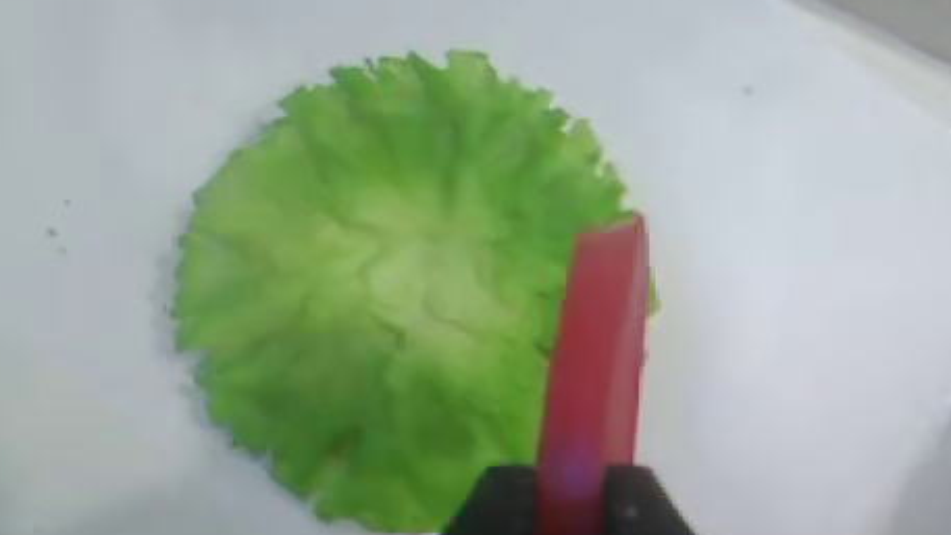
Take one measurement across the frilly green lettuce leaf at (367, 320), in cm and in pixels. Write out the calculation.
Physical size ~ 11.7 cm
Endpoints: (298, 498), (474, 50)
Apparent size = sqrt((474 - 298)**2 + (498 - 50)**2) = 481 px
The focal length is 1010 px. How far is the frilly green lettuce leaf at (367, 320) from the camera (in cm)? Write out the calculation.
Depth = focal length * physical size / apparent size = 1010 * 11.7 / 481 = 24.6 cm
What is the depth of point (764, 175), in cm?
27.8
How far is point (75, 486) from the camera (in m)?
0.26
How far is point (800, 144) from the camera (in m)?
0.28
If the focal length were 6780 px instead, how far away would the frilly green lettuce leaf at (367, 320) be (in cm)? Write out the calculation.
Depth = focal length * physical size / apparent size = 6780 * 11.7 / 481 = 164.9 cm
